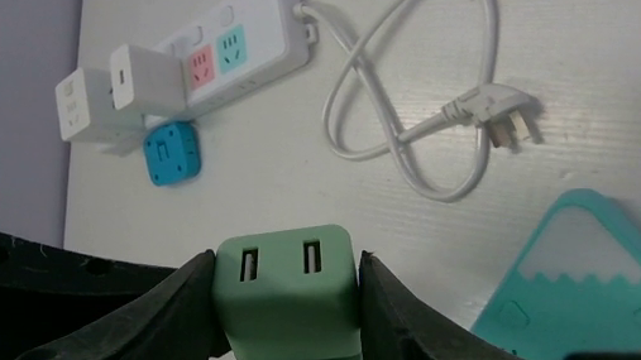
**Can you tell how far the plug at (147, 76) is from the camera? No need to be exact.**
Close to 43 cm.

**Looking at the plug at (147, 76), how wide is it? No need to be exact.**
Somewhere near 6 cm.

